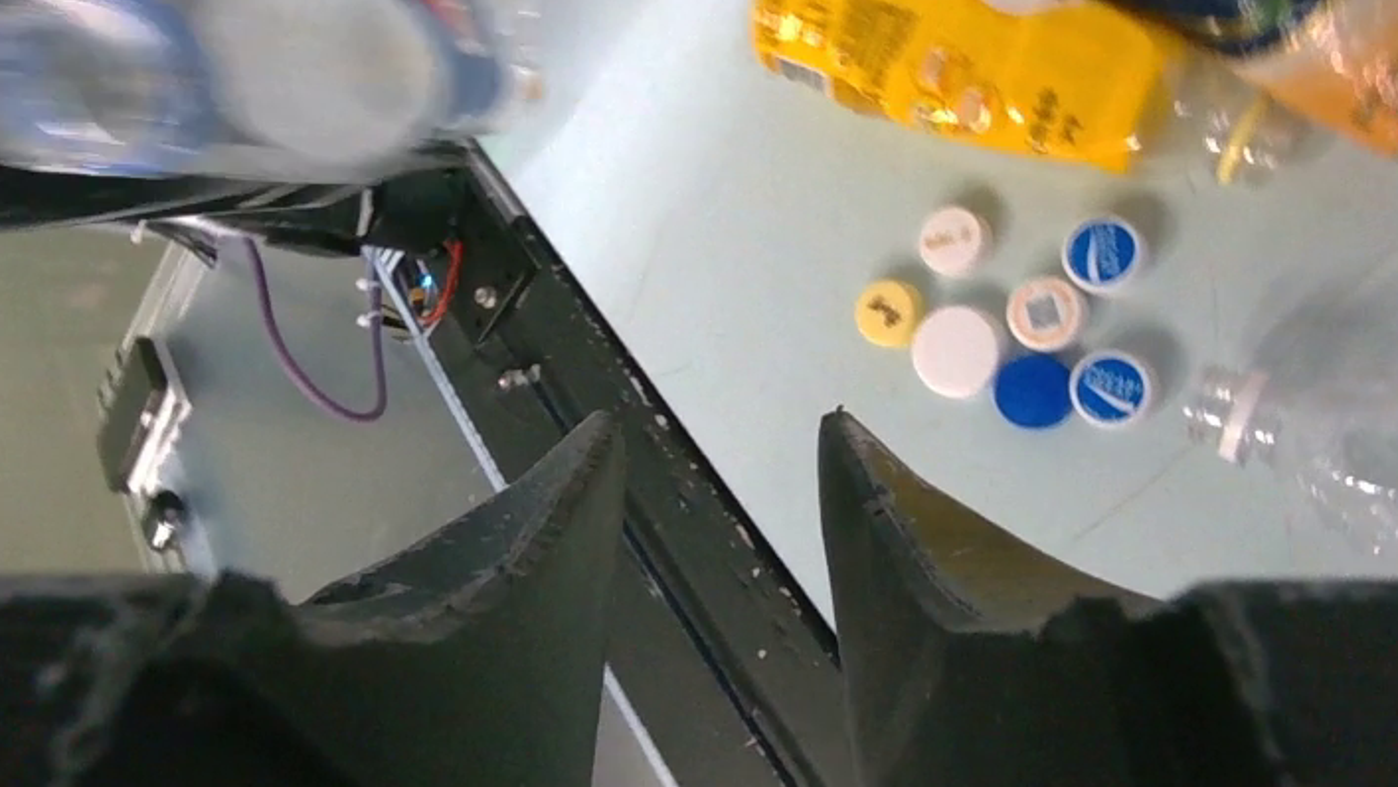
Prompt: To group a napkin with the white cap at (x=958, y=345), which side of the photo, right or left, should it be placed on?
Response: right

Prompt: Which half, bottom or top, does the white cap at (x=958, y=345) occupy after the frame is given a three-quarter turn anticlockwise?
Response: bottom

